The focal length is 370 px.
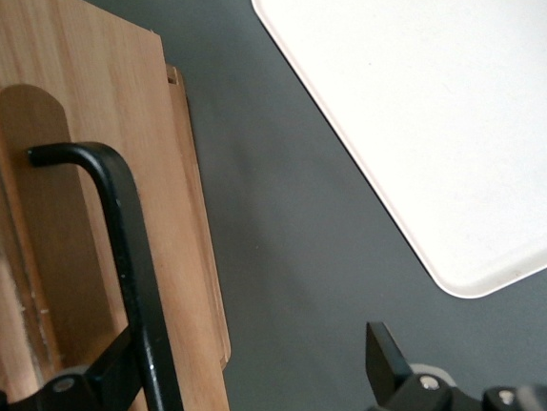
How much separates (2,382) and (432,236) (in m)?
0.35

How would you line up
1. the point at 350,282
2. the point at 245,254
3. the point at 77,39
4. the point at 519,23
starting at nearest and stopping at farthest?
the point at 77,39
the point at 519,23
the point at 350,282
the point at 245,254

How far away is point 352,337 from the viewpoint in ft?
1.35

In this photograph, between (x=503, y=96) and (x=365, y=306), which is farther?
(x=365, y=306)

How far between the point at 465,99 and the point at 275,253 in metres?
0.24

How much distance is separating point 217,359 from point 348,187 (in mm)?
212

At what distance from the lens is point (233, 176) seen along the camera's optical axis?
0.41 metres

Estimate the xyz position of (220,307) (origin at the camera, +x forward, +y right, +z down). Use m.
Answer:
(0.441, -0.063, 0.122)

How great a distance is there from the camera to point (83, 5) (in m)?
0.17

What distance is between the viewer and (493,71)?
0.32 metres

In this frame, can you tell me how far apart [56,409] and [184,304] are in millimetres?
134

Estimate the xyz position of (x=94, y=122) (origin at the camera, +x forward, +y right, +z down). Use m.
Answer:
(0.170, -0.083, -0.039)

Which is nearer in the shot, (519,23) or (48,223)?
(48,223)

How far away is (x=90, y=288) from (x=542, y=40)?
38.3cm

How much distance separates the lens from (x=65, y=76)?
6.15 inches

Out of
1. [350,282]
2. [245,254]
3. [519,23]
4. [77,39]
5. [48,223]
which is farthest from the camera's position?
[245,254]

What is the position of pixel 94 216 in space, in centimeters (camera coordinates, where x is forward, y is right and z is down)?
(15.6, -7.6, 0.5)

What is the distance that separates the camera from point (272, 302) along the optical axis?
430 millimetres

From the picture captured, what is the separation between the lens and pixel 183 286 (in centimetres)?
22.3

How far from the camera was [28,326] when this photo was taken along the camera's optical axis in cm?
12.2

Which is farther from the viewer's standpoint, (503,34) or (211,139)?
(211,139)

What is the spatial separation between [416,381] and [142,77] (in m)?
0.20

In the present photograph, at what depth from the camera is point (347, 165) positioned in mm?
373
